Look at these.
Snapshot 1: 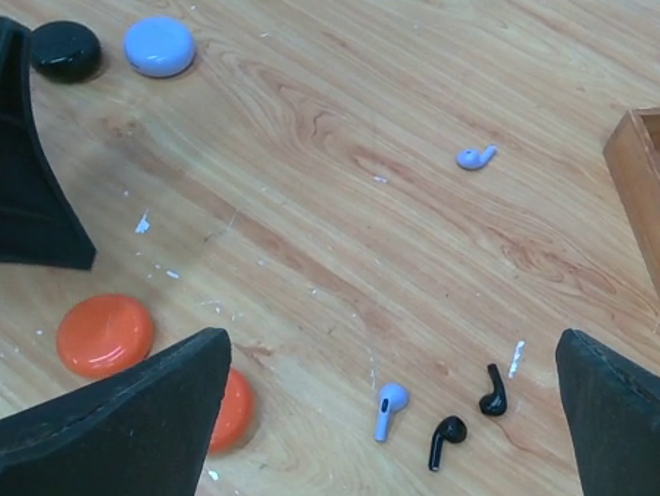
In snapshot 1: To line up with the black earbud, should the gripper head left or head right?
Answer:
Right.
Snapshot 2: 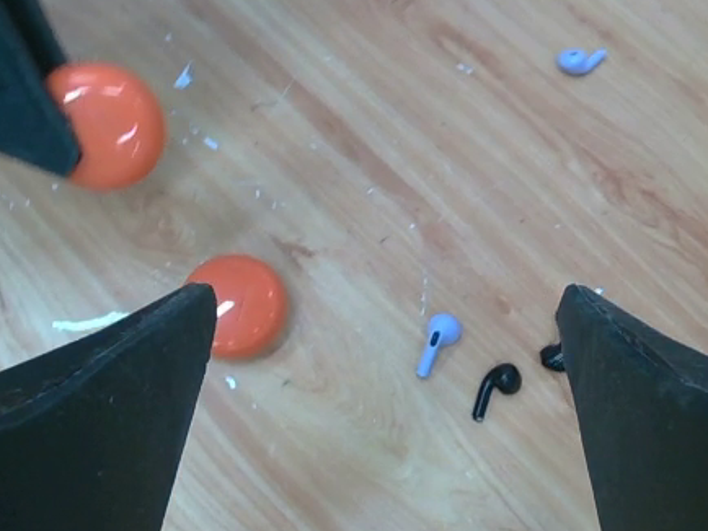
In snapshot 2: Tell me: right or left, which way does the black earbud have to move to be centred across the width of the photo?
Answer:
Left.
